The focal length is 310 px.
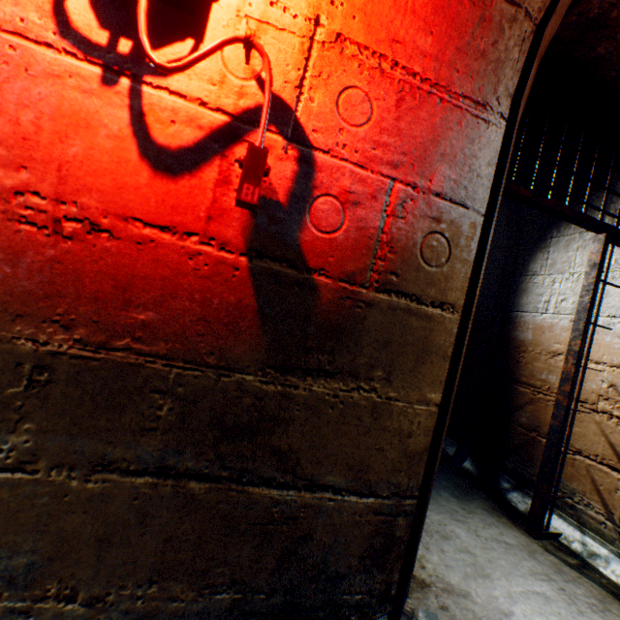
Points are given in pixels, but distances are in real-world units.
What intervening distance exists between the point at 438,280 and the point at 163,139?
0.88 metres

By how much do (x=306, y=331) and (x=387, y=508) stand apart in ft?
2.11

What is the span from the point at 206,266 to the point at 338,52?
717 mm

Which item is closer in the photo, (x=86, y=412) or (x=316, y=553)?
(x=86, y=412)

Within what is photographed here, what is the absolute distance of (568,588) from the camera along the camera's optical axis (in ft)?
5.57

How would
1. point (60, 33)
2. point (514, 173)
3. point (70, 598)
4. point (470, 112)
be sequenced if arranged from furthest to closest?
point (514, 173), point (470, 112), point (70, 598), point (60, 33)

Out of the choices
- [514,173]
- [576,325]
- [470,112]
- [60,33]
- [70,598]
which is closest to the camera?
[60,33]

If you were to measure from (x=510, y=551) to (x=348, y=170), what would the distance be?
241cm

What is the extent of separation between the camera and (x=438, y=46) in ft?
3.15

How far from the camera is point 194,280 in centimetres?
82

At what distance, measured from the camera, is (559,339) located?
2.49 m

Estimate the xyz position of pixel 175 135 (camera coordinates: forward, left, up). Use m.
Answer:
(0.79, 0.34, 0.45)

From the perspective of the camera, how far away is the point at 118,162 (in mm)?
763

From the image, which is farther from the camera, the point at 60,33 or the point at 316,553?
the point at 316,553

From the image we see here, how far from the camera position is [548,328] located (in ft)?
8.50

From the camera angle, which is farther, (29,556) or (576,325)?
(576,325)

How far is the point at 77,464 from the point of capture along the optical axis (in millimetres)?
775

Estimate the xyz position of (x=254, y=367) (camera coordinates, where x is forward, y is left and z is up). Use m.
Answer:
(0.87, 0.16, -0.16)

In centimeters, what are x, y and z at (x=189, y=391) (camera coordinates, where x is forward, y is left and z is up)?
(83, 32, -22)

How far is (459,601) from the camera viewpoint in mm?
1439

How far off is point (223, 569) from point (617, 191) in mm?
3273

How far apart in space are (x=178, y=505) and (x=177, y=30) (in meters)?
1.23

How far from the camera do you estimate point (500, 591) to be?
5.12 feet
